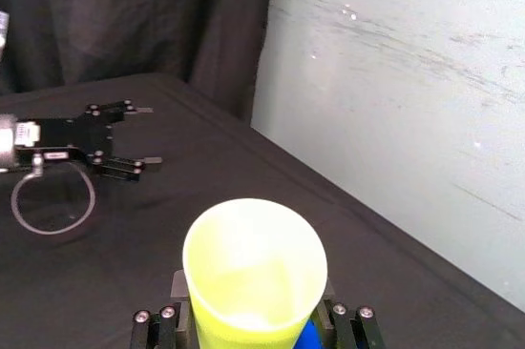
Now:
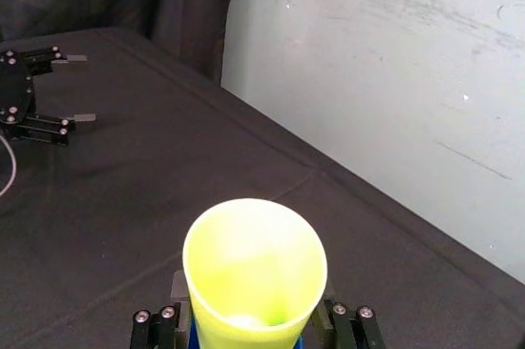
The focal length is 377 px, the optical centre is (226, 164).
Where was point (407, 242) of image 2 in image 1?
[421, 273]
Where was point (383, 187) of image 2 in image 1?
[402, 223]
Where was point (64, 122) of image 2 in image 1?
[137, 163]
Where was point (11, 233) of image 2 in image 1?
[86, 253]
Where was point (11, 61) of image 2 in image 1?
[95, 113]
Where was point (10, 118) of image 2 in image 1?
[97, 160]
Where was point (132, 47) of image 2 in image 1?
[174, 91]
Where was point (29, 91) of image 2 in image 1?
[109, 137]
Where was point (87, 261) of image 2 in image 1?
[149, 279]
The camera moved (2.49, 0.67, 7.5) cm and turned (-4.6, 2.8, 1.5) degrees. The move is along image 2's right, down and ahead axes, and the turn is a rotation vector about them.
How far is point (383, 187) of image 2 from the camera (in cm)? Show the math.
Same point in image 1: (402, 223)
Lens distortion: small
With the camera's turn undone = (402, 223) rotated by (4.6, -2.8, -1.5) degrees = (380, 187)
Disparity in x = 380 - 383 = -3 px, too small to triangulate
Estimated depth ≈ 75.3 cm
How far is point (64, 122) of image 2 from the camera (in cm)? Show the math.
Same point in image 1: (137, 163)
Lens distortion: small
With the camera's turn undone = (137, 163) rotated by (4.6, -2.8, -1.5) degrees = (117, 135)
Disparity in x = 117 - 64 = 53 px
Pixels from centre = 117 - 226 = -109 px
Depth = (focal length × move right - pixels from centre × move ahead) / disparity = (377 × 2.49 - (-109) × 7.5) / 53 = (938.73 - (-817.5)) / 53 = 1756.23 / 53 = 33.1 cm
